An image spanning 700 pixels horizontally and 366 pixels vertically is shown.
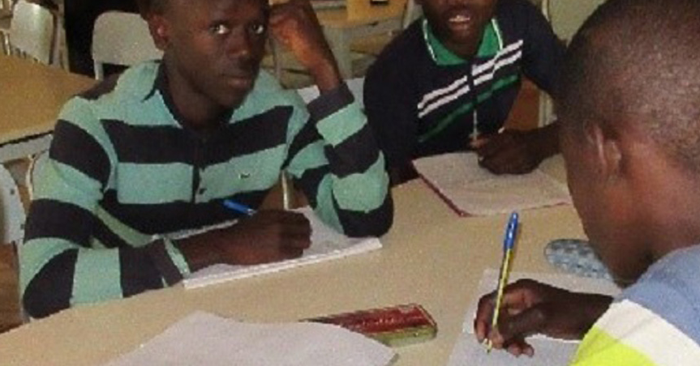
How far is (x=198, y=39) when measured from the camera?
6.05ft

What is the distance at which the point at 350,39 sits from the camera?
13.0ft

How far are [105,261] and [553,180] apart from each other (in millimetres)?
891

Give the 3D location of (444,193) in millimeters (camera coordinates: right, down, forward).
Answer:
(181, 19, 2015)

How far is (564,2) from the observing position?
345cm

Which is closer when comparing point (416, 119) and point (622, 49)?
point (622, 49)

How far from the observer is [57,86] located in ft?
9.87

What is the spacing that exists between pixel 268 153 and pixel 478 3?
68 cm

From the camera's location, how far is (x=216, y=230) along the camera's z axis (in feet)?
5.76

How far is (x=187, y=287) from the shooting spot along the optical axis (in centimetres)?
164

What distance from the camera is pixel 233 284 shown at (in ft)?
5.40

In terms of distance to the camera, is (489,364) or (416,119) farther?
(416,119)

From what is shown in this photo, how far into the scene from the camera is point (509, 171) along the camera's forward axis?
2.11 meters

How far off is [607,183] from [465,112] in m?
1.55

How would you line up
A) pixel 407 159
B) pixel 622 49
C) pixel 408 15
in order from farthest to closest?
pixel 408 15 → pixel 407 159 → pixel 622 49

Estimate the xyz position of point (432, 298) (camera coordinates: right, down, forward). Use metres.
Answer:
(0.12, 0.17, 1.59)

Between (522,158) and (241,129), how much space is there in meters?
0.56

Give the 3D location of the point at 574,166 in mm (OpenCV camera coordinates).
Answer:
(217, -16, 1020)

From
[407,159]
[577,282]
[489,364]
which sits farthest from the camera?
[407,159]

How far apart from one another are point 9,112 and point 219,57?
1.14 metres

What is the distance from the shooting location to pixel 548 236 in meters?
1.82

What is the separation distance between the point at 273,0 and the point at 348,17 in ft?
0.92

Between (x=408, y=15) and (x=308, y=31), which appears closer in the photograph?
(x=308, y=31)
